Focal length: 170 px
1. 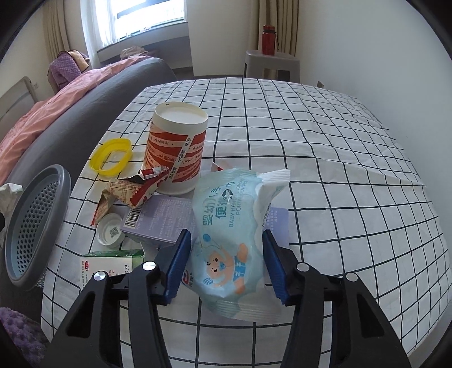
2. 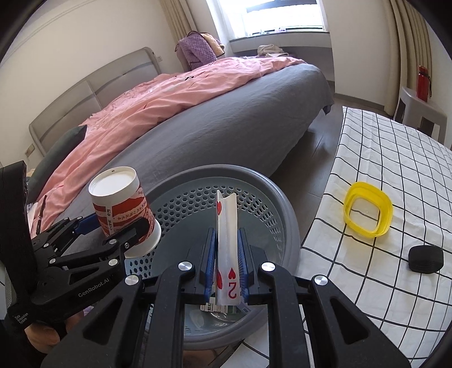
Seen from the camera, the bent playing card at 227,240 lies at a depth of 11 centimetres.
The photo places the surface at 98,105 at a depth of 145 centimetres.
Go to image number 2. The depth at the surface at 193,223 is 35 centimetres.
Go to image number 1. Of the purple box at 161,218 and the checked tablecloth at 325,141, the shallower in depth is the purple box.
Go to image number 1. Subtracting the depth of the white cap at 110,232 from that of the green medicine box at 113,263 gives -5 centimetres.
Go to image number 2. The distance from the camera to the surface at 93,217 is 16 centimetres.
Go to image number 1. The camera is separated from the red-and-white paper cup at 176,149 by 15 centimetres.
